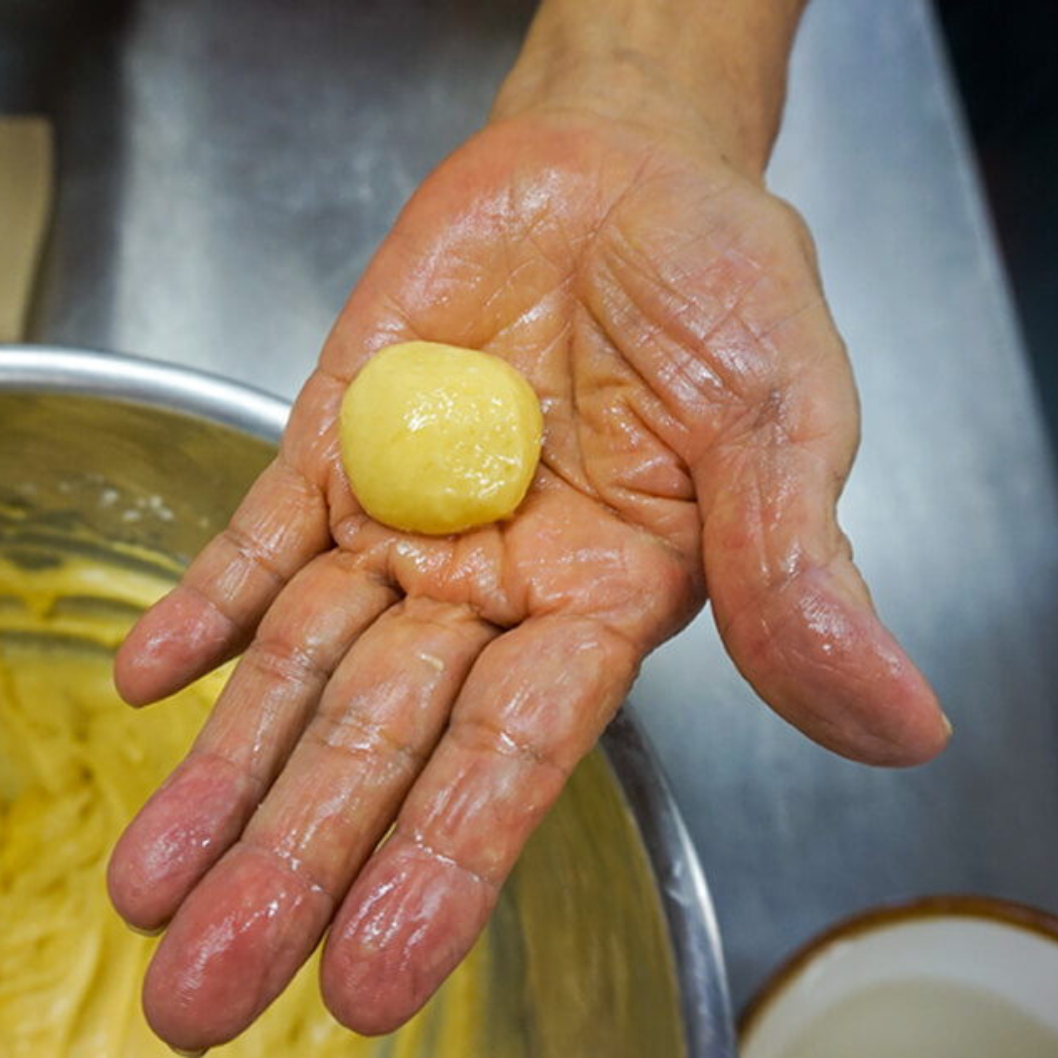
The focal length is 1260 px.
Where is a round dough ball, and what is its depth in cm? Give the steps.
Position in the image: (438, 437)
Edges: (341, 423), (540, 452)
Size in pixels = sqrt((540 - 341)**2 + (452 - 423)**2) = 201 px
Real size ~ 3.7 cm
Depth = focal length * real size / size in pixels = 1260 * 3.7 / 201 = 23.2 cm
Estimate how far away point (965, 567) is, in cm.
33.7
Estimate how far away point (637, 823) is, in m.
0.221
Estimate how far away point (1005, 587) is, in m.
0.336
